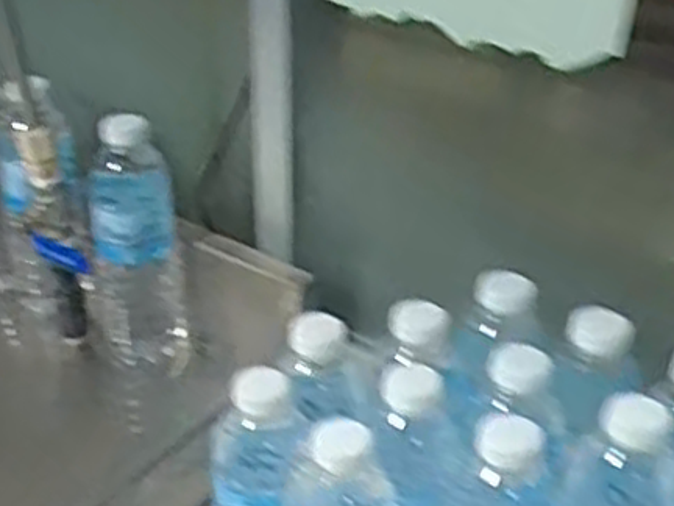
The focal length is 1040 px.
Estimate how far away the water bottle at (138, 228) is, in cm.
83.0
